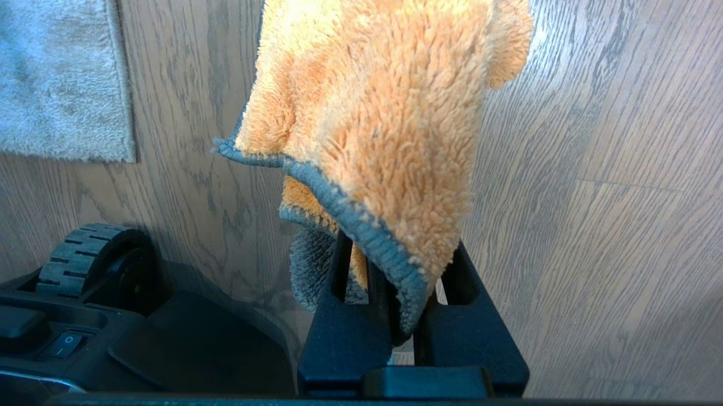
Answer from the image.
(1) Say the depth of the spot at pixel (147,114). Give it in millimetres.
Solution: 433 mm.
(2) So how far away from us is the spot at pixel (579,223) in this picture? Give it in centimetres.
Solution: 45.2 cm.
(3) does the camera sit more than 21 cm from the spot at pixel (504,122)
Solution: Yes.
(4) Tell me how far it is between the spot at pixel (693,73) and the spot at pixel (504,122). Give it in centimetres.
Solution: 19.5 cm.
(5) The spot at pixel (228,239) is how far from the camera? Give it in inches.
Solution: 19.5 in.
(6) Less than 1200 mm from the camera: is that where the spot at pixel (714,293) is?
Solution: Yes.
